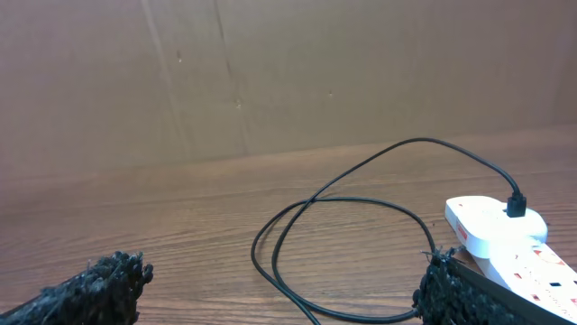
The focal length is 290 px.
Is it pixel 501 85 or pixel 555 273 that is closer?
pixel 555 273

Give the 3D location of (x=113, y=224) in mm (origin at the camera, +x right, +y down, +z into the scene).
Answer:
(-290, 106, 489)

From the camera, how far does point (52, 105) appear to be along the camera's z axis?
0.659 m

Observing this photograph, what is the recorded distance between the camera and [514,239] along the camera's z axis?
0.265 meters

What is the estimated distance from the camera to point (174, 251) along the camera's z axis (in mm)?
400

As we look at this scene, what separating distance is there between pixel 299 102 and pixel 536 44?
16.96 inches

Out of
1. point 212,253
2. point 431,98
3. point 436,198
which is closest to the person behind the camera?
point 212,253

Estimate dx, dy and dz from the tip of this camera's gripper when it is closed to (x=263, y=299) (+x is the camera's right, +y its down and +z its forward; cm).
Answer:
(-2.3, 11.1, 21.2)

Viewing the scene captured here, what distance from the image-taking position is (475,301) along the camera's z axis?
0.071 m

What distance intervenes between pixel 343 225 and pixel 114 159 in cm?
58.3

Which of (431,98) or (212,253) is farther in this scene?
(431,98)

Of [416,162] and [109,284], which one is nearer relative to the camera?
[109,284]

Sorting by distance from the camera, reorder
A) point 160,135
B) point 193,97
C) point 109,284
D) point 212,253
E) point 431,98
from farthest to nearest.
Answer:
point 160,135
point 193,97
point 431,98
point 212,253
point 109,284

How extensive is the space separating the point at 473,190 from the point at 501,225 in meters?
0.163

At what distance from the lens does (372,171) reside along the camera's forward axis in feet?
1.679

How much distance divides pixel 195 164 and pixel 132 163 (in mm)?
168

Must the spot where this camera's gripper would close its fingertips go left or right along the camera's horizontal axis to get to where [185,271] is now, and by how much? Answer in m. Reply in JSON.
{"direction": "left", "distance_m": 0.125}

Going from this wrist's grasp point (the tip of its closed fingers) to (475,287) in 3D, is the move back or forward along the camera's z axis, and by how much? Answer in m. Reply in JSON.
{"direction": "back", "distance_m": 0.023}

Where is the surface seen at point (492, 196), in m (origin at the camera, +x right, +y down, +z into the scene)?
(0.284, 0.048, 0.398)

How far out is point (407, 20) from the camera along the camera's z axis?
51.6 centimetres

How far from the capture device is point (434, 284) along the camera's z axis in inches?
3.57

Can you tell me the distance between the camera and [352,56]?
21.72 inches

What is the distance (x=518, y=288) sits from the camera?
0.809 feet

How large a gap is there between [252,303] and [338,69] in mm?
439

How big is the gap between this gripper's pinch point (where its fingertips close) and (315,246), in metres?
0.284

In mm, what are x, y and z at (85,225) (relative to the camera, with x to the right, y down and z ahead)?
(-346, 111, 500)

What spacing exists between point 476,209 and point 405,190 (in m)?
0.147
